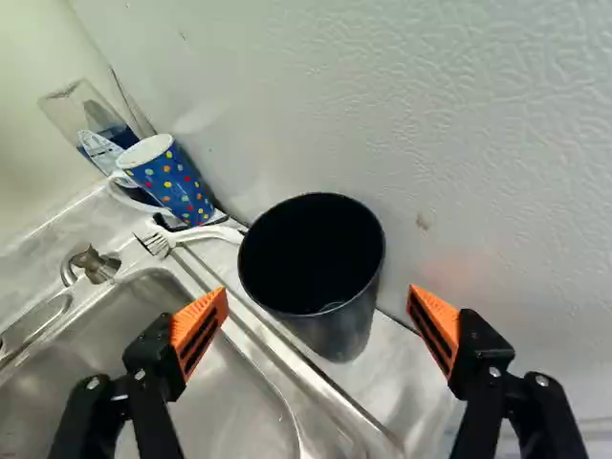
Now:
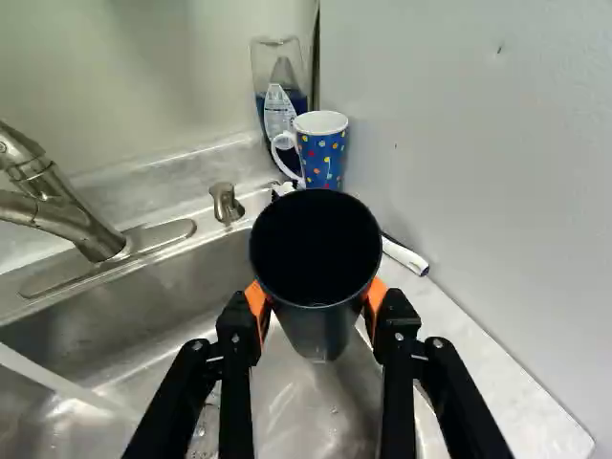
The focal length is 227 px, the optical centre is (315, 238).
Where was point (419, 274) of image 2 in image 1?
hidden
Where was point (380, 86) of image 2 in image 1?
[165, 99]
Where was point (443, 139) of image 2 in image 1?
[220, 133]
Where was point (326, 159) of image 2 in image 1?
[166, 184]
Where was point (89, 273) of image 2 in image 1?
out of view
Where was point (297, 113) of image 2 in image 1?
[125, 148]
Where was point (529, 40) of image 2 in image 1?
[187, 18]
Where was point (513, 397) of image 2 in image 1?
[382, 348]
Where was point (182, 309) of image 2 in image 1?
hidden
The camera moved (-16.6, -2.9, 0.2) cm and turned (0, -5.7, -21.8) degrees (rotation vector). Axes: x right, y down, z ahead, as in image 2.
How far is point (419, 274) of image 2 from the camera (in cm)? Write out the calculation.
Same point in image 1: hidden, so can't triangulate
Depth ≈ 33.0 cm
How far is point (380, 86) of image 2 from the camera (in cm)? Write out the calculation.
Same point in image 1: (165, 99)
Lens distortion: small
With the camera's turn undone = (165, 99) rotated by (0, 5.7, 21.8) degrees = (253, 66)
Disparity in x = 253 − 380 = -127 px
Pixels from centre = 253 − 315 = -62 px
Depth = (focal length × move right − pixels from centre × move ahead) ÷ disparity = (227 × (-16.6) − (-62) × 0.2) ÷ (-127) = (-3768.2 − (-12.4)) ÷ (-127) = -3755.8 ÷ (-127) = 29.6 cm
